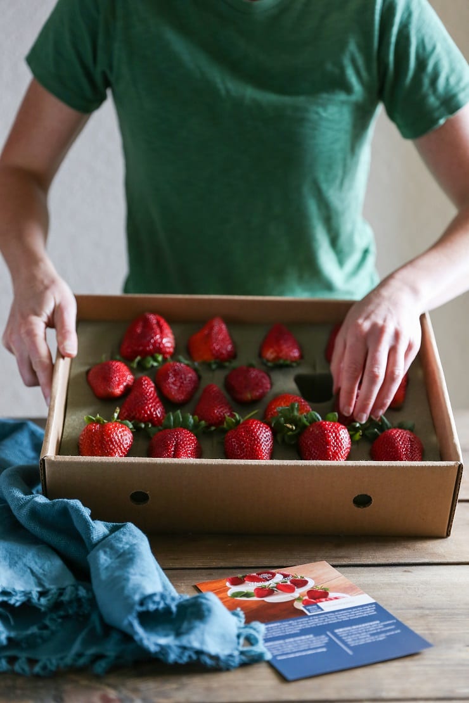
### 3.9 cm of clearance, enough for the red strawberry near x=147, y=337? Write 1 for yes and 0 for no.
0

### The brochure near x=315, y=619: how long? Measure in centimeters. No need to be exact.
about 19 cm

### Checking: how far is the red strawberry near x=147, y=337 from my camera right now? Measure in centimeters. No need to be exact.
about 125 cm

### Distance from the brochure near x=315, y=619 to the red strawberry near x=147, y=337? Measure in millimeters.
about 395 mm

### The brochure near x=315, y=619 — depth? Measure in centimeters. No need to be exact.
about 96 cm

